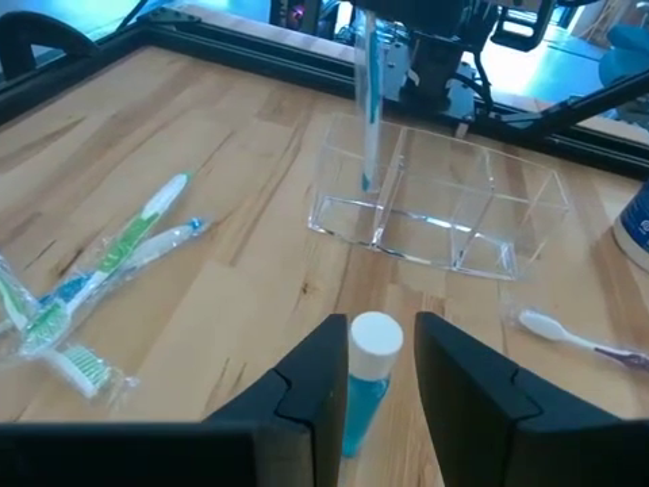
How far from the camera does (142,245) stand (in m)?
0.30

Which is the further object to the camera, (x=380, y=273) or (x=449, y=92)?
(x=449, y=92)

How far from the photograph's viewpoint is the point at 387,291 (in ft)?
1.06

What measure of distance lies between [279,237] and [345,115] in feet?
0.75

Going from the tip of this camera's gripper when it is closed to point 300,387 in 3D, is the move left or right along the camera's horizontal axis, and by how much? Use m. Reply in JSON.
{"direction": "left", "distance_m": 0.019}

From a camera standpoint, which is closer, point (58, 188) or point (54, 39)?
point (58, 188)

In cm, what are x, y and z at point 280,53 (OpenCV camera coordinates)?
(-5.8, -25.3, 58.7)

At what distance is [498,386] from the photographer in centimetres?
6.6

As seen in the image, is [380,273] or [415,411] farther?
[380,273]

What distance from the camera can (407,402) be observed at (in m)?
0.26

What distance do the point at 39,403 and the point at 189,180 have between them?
206 mm

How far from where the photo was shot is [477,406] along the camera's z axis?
0.07m

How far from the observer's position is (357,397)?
0.641 feet

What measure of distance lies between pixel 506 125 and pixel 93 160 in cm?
44.8

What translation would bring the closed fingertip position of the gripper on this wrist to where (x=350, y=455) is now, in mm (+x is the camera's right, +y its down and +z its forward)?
(-1, 92, 122)

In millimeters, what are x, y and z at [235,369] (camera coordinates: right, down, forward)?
(-52, 74, 259)

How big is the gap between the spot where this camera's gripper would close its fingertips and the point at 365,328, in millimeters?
77

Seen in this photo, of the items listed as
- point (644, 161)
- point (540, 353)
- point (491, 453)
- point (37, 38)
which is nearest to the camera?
point (491, 453)

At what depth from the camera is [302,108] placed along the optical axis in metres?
0.51

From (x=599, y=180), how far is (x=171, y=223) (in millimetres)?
481

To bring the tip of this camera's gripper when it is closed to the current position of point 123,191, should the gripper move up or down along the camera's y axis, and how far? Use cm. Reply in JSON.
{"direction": "up", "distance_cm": 6.2}

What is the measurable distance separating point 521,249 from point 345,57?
1.324 feet

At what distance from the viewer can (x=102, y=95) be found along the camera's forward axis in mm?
457

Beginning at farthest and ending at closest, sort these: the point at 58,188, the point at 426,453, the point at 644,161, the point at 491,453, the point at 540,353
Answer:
the point at 644,161
the point at 58,188
the point at 540,353
the point at 426,453
the point at 491,453

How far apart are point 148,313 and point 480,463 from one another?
0.25 meters

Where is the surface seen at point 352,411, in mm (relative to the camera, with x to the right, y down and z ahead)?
(13, 79, 204)

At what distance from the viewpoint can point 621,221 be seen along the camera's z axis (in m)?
0.41
